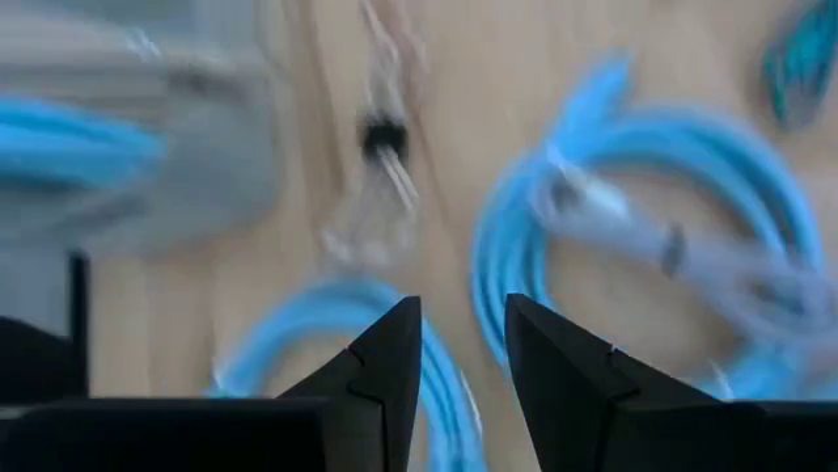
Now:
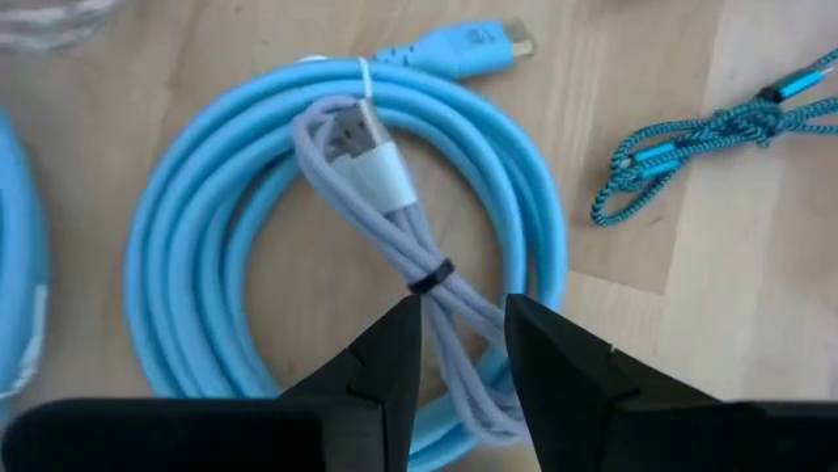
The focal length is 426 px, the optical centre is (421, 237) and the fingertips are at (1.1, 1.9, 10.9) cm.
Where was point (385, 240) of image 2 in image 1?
[624, 242]
